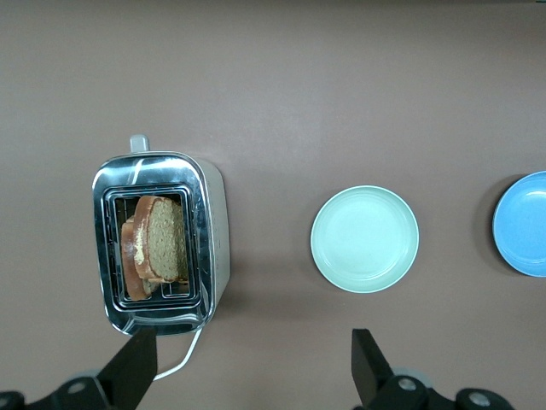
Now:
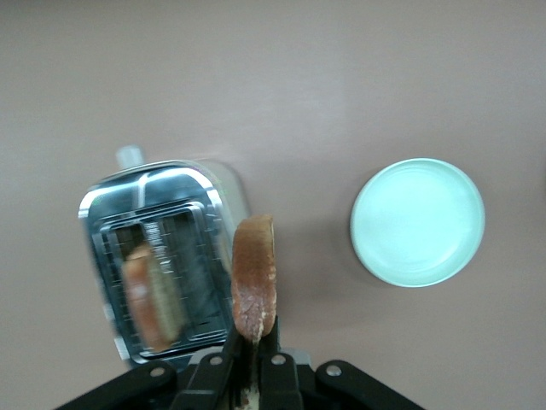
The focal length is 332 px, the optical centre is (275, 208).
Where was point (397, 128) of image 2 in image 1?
[360, 159]
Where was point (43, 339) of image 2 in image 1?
[25, 293]
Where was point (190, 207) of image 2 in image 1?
[182, 190]
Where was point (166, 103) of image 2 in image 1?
[174, 107]
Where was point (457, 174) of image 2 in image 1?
[403, 204]
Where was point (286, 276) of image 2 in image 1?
[250, 268]
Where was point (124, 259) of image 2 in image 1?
[119, 223]
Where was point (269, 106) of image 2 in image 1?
[258, 123]
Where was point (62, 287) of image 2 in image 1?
[53, 248]
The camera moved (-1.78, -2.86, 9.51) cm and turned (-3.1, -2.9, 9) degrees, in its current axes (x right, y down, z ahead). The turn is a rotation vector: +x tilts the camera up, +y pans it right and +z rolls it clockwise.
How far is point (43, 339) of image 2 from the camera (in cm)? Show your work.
Same point in image 1: (25, 293)
Lens distortion: small
Corrected for the turn = (25, 293) rotated by (3.1, 2.9, -9) degrees = (68, 306)
Shift in y = 306 - 339 = -33 px
Pixels from centre = 306 - 208 = 98 px
Depth = (focal length * move down - pixels from centre * move ahead) / shift = (332 * (-2.86) - 98 * 9.51) / (-33) = (-949.52 - 931.98) / (-33) = -1881.5 / (-33) = 57.0 cm
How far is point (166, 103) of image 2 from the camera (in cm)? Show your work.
Same point in image 1: (174, 107)
Lens distortion: small
Corrected for the turn = (174, 107) rotated by (3.1, 2.9, -9) degrees = (175, 105)
Shift in x = 175 - 166 = 9 px, too small to triangulate
Depth by eye ~ 50.5 cm
